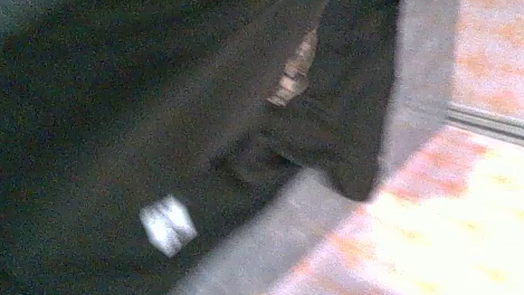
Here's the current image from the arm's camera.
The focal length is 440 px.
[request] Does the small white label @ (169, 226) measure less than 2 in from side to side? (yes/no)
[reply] Yes
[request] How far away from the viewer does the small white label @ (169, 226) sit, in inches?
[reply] About 13.8 in
